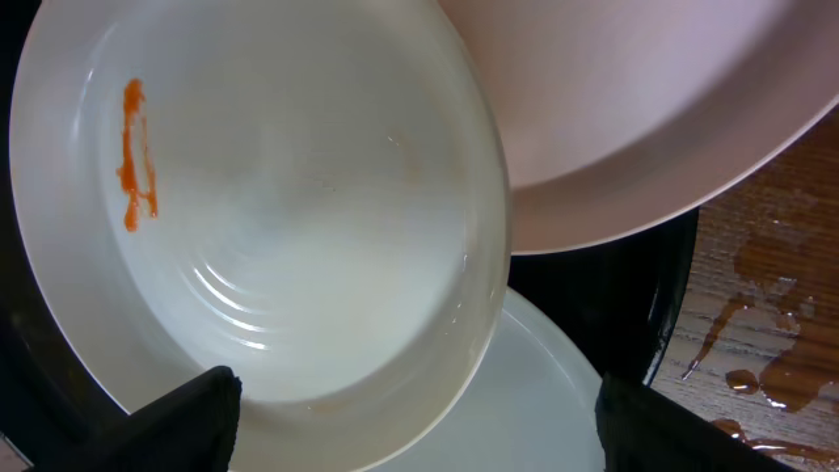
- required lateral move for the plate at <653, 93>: Right.
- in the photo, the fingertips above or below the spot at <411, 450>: Above.
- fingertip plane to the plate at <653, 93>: 5.7 cm.
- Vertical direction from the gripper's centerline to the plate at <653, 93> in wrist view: Up.
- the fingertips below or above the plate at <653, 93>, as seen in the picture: Below.
